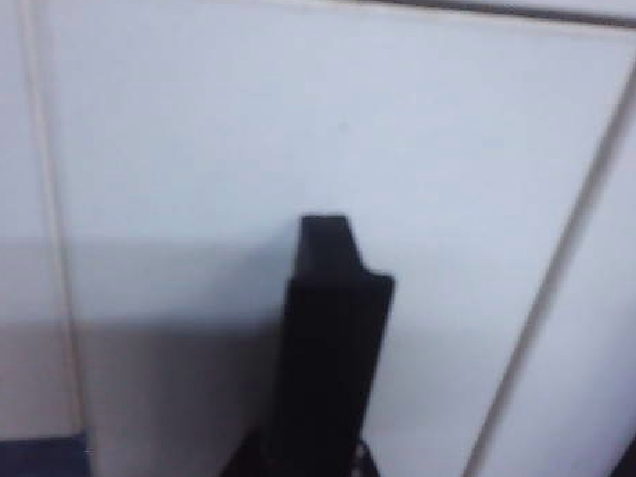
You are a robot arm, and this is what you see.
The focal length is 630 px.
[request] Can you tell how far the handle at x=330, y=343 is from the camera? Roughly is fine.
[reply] 3 inches
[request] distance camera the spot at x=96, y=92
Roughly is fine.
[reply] 3 inches
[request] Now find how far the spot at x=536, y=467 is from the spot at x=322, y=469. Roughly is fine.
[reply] 2 inches
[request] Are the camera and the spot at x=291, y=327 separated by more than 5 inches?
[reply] no
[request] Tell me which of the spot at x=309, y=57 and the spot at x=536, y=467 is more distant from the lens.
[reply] the spot at x=536, y=467
